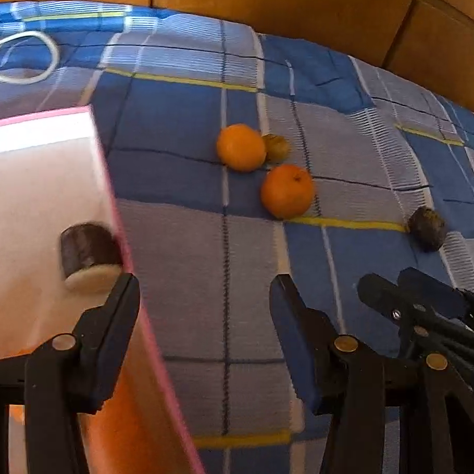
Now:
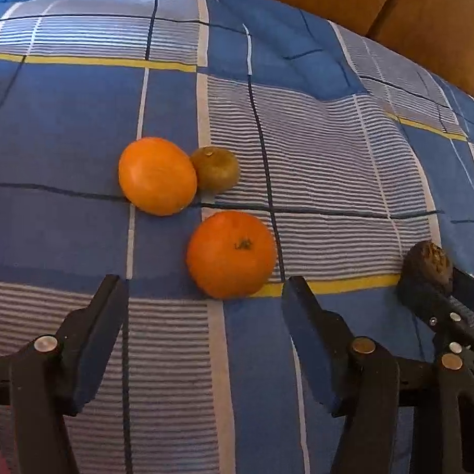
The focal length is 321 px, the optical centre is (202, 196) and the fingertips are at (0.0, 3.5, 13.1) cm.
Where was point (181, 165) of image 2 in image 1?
[256, 141]
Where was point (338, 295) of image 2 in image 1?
[356, 230]
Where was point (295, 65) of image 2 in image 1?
[323, 89]
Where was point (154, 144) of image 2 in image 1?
[239, 128]
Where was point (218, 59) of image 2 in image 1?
[271, 84]
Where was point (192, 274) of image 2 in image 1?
[264, 203]
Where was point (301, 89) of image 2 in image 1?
[327, 105]
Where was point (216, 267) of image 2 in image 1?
[281, 192]
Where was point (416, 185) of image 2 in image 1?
[413, 170]
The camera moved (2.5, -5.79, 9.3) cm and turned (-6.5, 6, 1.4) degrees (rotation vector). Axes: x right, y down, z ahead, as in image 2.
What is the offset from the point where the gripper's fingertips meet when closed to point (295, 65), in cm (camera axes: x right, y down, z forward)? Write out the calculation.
Same point in image 1: (323, 89)
Lens distortion: too large to triangulate
Depth by eye ≈ 25.3 cm
Right of the camera ≈ 8.0 cm
Down from the camera ≈ -11.3 cm
Offset = (right, down, depth) - fingertips = (8.0, -11.3, 25.3) - (0.0, 3.5, 13.1) = (8.0, -14.8, 12.2) cm
Between the fingers? no
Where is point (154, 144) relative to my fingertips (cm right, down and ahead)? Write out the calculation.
Same point in image 1: (239, 128)
Lens distortion: small
Without the rotation = (239, 128) rotated by (6.5, -6, -1.4) degrees = (204, 89)
Parallax in y = 89 - 144 = -55 px
Pixels from centre = 89 - 196 = -107 px
Depth = (focal length · move down - pixels from centre · move ahead) / parallax = (321 · (-5.79) - (-107) · 9.3) / (-55) = (-1858.59 - (-995.1)) / (-55) = -863.49 / (-55) = 15.7 cm
Right of the camera = (x - centre x) · depth / focal length = (154 - 202) · 15.7 / 321 = -2.3 cm
Down from the camera = (y - centre y) · depth / focal length = (144 - 196) · 15.7 / 321 = -2.5 cm
Offset = (right, down, depth) - fingertips = (-2.3, -2.5, 15.7) - (0.0, 3.5, 13.1) = (-2.3, -6.0, 2.6) cm
Between the fingers? no
